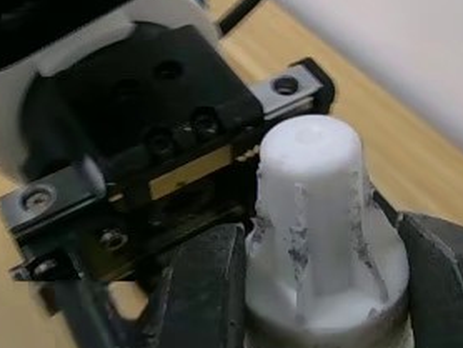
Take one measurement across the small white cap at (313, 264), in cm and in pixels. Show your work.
Physical span ≈ 2.2 cm
Edge pixels: (250, 264), (407, 264)
Apparent span = 407 − 250 = 157 px
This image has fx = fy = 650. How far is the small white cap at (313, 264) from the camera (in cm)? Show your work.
Depth = focal length × physical span / apparent span = 650 × 2.2 / 157 = 9.1 cm
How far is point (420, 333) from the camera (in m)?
0.09
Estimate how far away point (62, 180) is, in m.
0.13
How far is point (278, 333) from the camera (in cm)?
8.7
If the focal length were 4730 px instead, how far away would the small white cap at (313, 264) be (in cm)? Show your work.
Depth = focal length × physical span / apparent span = 4730 × 2.2 / 157 = 66.3 cm
